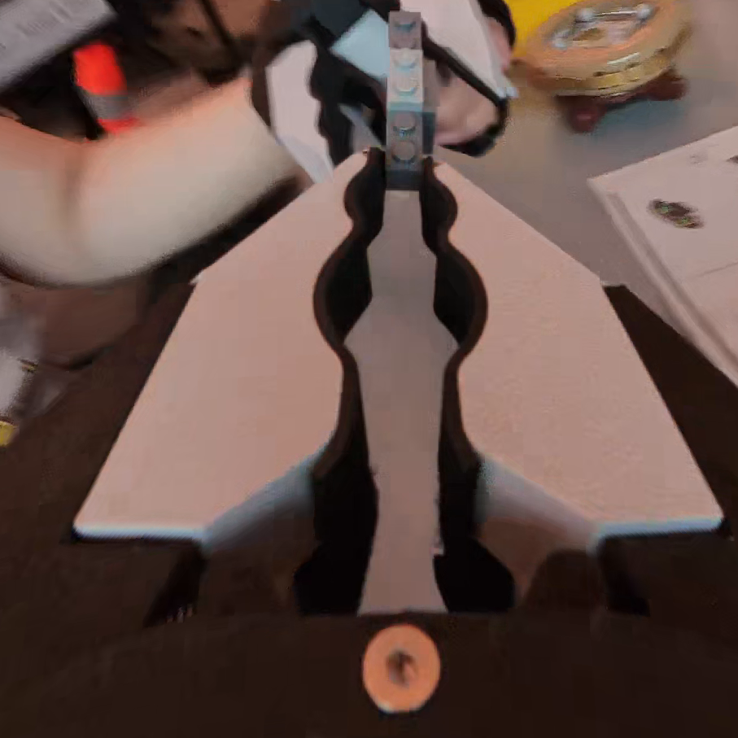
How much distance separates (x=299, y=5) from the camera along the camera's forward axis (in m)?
0.243

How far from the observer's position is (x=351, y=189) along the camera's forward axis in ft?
0.373

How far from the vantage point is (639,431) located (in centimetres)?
7.5

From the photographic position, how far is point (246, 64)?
2.654 meters

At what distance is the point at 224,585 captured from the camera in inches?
2.61

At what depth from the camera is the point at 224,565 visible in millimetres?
68

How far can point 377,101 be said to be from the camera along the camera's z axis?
0.863ft

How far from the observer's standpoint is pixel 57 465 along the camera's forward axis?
0.252ft

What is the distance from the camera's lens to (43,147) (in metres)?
0.433

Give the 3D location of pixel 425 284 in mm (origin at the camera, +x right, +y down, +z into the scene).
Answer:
(32, -52, 360)

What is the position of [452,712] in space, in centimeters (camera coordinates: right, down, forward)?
(0.6, 2.3, 5.5)
